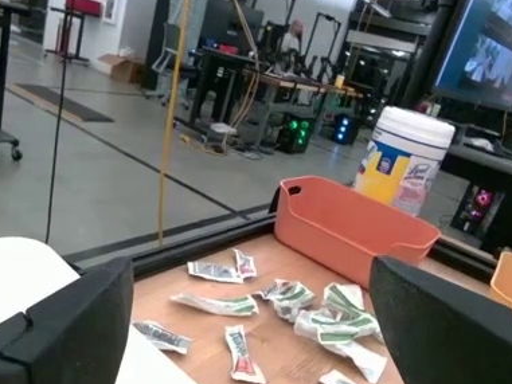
Say how far the tool tip is from the small white packet at column 335, row 380. I need it in centimetres.
Answer:
28.8 cm
